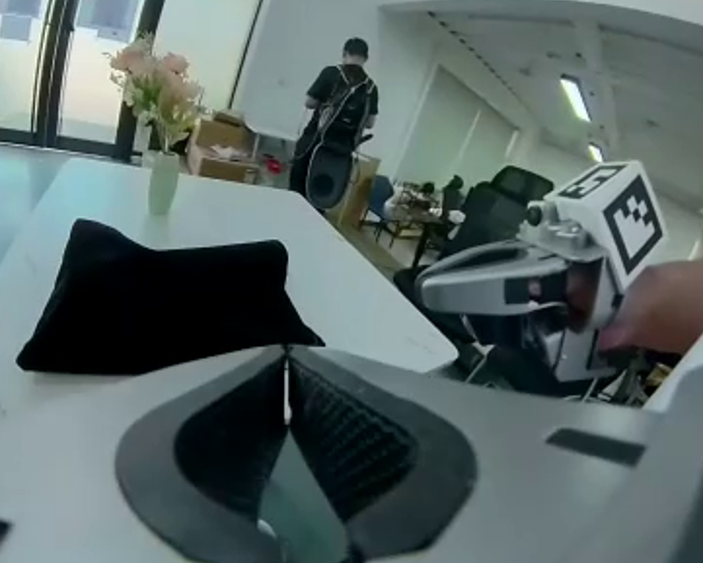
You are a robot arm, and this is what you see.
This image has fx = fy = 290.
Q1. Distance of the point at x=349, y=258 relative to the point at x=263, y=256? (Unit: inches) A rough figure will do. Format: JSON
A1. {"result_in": 11}

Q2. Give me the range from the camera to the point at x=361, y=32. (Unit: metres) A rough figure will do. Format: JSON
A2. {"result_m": 2.44}

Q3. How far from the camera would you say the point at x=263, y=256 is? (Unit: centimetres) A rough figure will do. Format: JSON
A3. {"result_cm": 45}

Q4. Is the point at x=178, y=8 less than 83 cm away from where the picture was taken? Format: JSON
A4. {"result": false}

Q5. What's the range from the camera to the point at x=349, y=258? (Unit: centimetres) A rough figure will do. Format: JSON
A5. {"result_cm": 70}

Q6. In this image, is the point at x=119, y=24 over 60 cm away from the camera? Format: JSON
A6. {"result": true}

